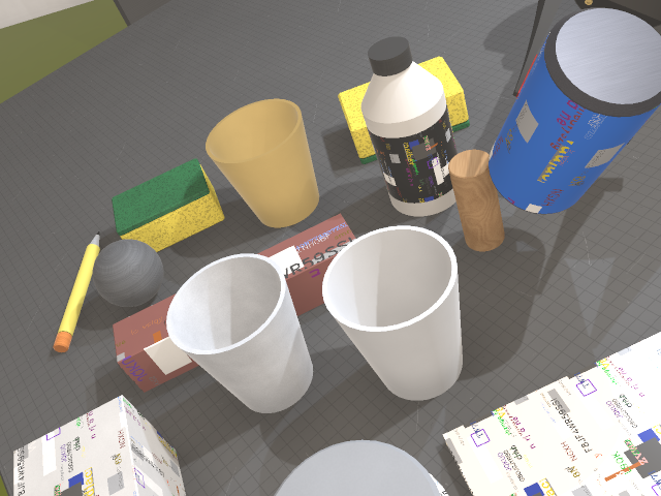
Say which is nearer to the lens: the can seen at [579, 107] or the point at [31, 272].
Answer:
can seen at [579, 107]
Find the depth of the bottle seen at [409, 129]. Use cm. Leave out the unit.
Answer:
47.8
How far are the point at [221, 242] and the bottle seen at [409, 129] from each other in cm? Leave out the unit.
Answer:
21.0
The sponge seen at [167, 207] to the cup seen at [230, 317], how far in cm? Leave out the unit.
Answer:
16.9
